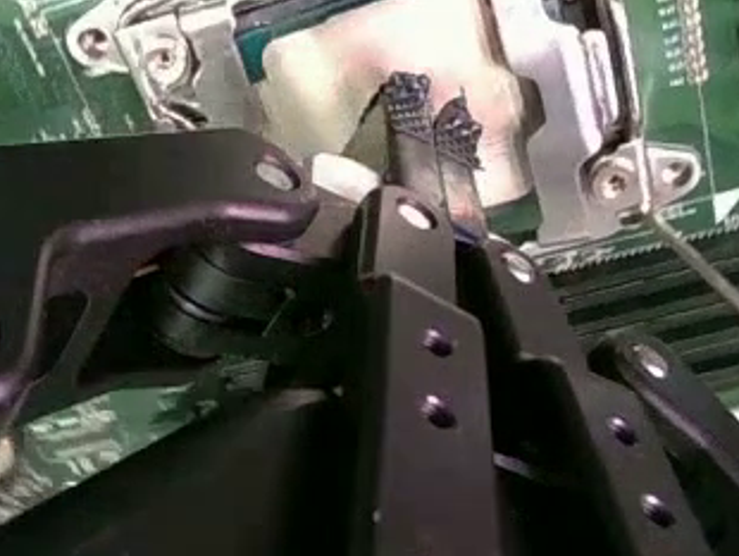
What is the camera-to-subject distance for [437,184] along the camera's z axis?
0.144 metres

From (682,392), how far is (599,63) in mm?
59

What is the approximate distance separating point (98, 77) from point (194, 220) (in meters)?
0.080

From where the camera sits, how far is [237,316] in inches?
4.51

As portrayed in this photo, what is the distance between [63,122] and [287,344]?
0.083 m

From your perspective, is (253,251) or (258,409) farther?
(253,251)

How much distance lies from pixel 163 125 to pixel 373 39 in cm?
4.2

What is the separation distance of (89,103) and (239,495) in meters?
0.114

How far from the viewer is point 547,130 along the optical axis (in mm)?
158

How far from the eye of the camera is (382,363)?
86 mm

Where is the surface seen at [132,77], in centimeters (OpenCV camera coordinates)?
(-4.2, -3.6, 16.5)

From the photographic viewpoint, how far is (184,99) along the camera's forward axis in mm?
165

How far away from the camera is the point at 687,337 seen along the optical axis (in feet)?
0.649

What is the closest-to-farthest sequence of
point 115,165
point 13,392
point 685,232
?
point 13,392 → point 115,165 → point 685,232

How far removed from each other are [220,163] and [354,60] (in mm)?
54

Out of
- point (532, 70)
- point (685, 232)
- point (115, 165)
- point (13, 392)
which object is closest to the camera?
point (13, 392)

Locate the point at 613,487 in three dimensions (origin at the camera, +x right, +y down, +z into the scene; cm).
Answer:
(2.2, 1.8, 8.6)

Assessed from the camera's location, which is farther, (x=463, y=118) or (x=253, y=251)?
(x=463, y=118)

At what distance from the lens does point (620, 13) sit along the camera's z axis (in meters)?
0.155

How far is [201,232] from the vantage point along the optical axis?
0.336 ft

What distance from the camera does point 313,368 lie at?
0.104m

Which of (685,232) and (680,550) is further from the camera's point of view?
(685,232)

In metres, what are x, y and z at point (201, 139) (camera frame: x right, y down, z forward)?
(-0.020, -0.017, 0.112)
